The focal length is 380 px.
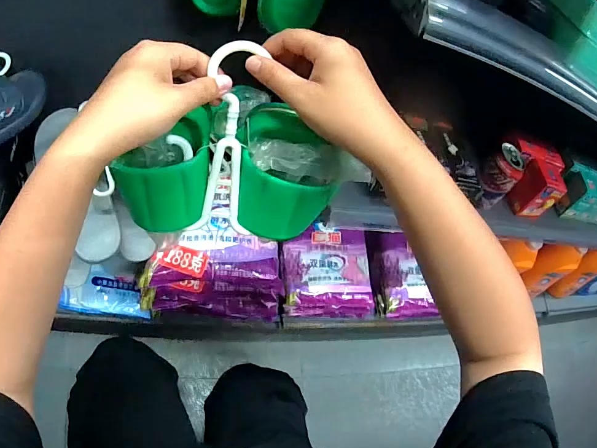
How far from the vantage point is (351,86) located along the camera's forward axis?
24.8cm

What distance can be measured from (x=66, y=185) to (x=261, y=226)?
0.675 ft

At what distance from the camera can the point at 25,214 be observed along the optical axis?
194 mm

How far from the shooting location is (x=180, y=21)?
51.6 cm

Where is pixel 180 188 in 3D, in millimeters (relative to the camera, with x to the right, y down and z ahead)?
(-105, -33, 327)

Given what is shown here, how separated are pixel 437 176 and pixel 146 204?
9.87 inches

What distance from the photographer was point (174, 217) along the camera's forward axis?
349mm

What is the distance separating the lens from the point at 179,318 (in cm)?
77.0

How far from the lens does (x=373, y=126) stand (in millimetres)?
252

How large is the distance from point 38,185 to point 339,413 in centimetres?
92.6

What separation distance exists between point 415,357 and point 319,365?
295 millimetres

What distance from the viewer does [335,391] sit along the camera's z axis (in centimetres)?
93.4

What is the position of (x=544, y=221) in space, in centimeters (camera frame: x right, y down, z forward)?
(55.0, -2.0, 70.9)

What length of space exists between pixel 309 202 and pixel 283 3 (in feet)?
0.947

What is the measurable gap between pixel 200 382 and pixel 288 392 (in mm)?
276

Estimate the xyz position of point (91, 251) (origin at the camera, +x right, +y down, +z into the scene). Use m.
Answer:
(-0.332, 0.040, 0.545)

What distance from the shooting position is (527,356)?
274 mm

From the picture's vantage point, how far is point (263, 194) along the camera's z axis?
1.138 feet
